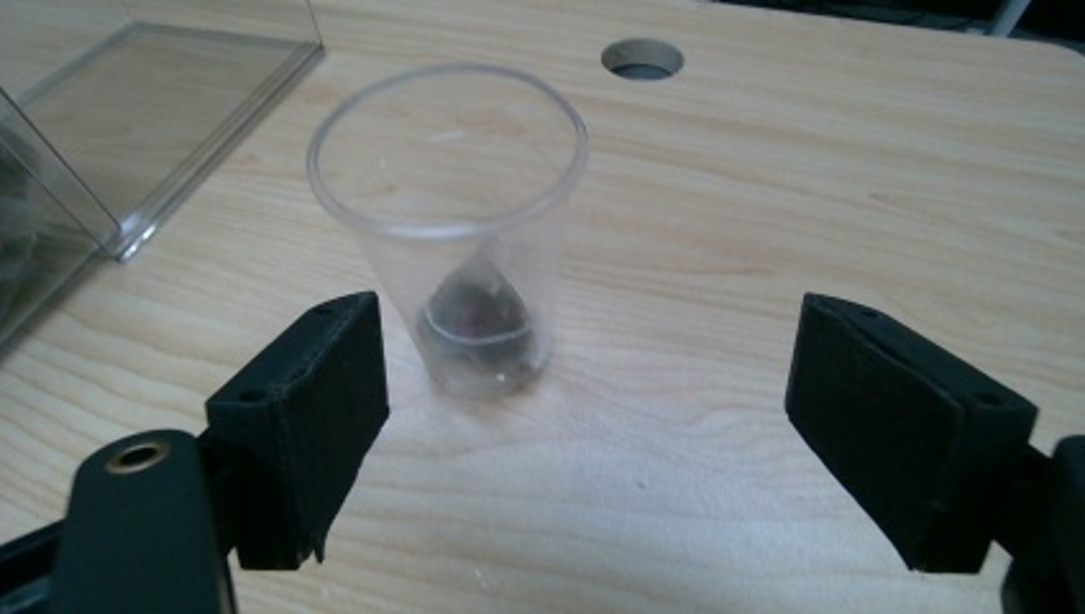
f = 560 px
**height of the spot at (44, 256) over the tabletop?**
2.0 centimeters.

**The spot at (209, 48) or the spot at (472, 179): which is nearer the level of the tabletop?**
The spot at (209, 48).

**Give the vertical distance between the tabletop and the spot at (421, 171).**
6.9 centimeters.

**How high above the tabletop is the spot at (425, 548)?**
0.0 centimeters.

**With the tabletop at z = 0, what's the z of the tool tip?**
8.6 centimeters.

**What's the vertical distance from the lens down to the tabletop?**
18.0 centimeters.

